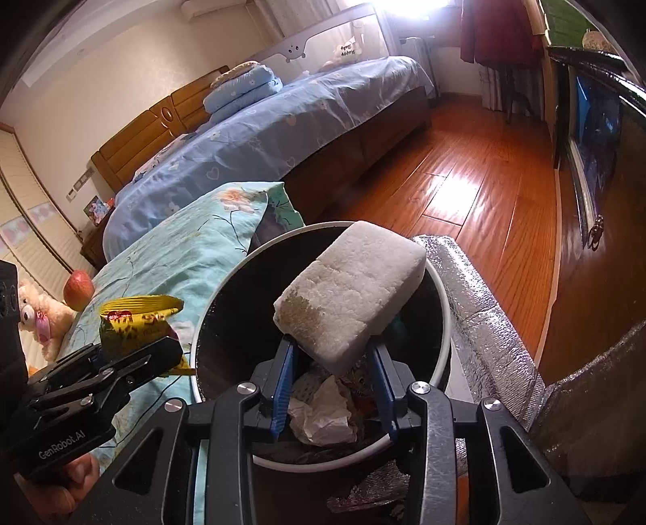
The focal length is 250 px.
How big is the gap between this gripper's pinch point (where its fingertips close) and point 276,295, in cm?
13.6

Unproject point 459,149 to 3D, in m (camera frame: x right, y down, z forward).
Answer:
(0.702, -0.686, 1.070)

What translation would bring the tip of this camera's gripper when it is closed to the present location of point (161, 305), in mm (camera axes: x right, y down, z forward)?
(-111, -18, 8)

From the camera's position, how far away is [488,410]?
0.061 metres

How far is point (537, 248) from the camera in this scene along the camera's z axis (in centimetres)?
59.1

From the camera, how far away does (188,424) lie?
0.061 meters

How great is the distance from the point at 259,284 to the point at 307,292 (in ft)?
0.434

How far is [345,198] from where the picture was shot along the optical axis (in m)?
1.059

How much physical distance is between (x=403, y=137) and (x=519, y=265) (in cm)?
95.3

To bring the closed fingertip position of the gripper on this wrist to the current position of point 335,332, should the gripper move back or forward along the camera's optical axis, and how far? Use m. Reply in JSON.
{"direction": "back", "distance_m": 0.022}

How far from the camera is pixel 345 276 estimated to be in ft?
0.406

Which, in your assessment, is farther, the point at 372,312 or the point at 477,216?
the point at 477,216

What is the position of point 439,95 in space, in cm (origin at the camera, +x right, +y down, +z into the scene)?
(101.6, -166.1, 164.7)

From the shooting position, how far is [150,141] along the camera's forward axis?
1687 mm

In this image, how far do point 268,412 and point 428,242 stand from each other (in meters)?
0.502

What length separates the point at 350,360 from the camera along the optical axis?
0.106m

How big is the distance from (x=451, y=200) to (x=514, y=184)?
1.099 feet

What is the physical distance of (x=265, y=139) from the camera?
641 mm

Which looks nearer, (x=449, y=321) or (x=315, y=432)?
(x=449, y=321)

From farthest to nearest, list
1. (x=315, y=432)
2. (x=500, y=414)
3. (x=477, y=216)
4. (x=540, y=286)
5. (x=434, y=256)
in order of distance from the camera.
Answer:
(x=477, y=216)
(x=540, y=286)
(x=434, y=256)
(x=315, y=432)
(x=500, y=414)

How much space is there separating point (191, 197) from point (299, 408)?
0.582m

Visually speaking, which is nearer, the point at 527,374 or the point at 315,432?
the point at 315,432

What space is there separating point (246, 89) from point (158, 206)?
4.316 ft

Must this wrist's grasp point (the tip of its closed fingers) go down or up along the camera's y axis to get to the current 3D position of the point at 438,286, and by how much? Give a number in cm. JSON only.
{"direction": "up", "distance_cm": 3.1}

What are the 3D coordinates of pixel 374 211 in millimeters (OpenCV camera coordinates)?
(181, -263, 951)

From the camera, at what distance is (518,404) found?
0.778 ft

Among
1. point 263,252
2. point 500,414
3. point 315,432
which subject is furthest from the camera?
point 263,252
